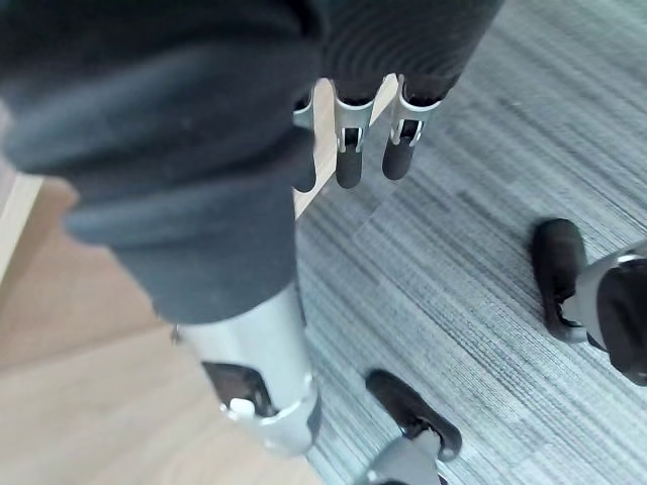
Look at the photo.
Comparing how far the spot at (563, 68) and the spot at (217, 166) are from the camera, the farther is the spot at (563, 68).
The distance between the lens and the spot at (391, 155) is 15.7 cm.
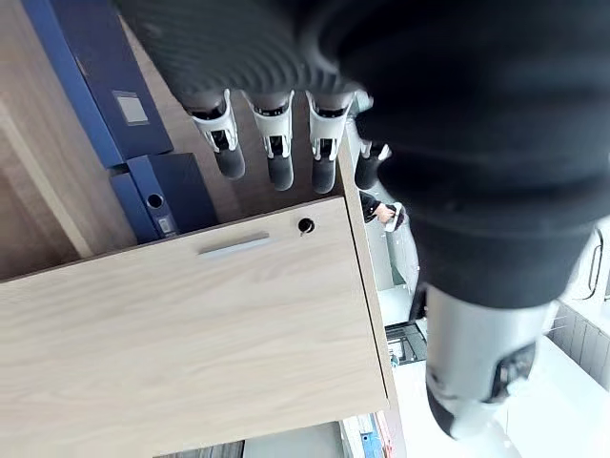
The distance between the lens and the spot at (490, 400) is 7.5 cm.
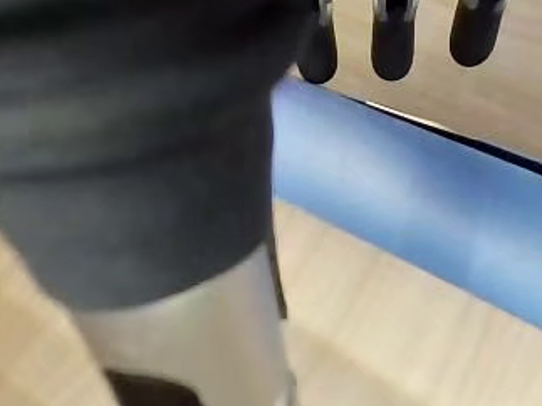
The distance between the lens and the spot at (257, 361) is 7.5 cm.
